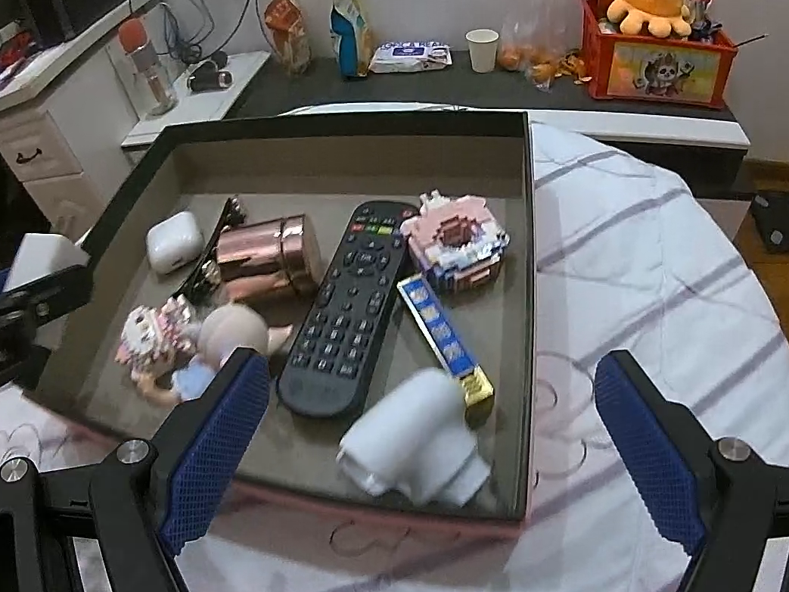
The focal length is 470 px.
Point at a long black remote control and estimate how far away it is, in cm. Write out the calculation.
Location: (344, 312)
Endpoints: (316, 296), (388, 323)
Size in the image = sqrt((388 - 316)^2 + (323 - 296)^2) = 77 px
Real size ≈ 4.2 cm
Depth = focal length * real size / size in the image = 470 * 4.2 / 77 = 25.6 cm
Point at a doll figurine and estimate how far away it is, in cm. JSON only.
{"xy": [204, 342], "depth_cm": 21.2}
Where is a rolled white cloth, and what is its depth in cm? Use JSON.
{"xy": [412, 444], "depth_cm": 16.2}
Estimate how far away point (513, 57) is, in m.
1.015
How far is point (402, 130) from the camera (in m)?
0.306
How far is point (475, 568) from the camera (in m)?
0.164
